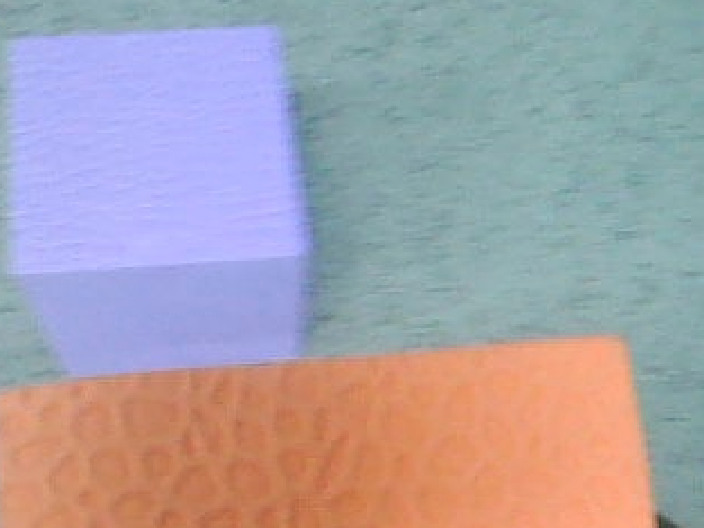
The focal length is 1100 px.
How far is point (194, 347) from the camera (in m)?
0.268
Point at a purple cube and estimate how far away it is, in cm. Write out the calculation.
Pixel: (158, 201)
Edge pixels: (11, 209), (301, 195)
Span in pixels = √((301 − 11)² + (209 − 195)²) = 290 px
Physical span ≈ 6.0 cm
Depth = focal length × physical span / span in pixels = 1100 × 6.0 / 290 = 22.8 cm
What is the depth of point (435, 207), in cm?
30.3
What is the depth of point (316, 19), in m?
0.327
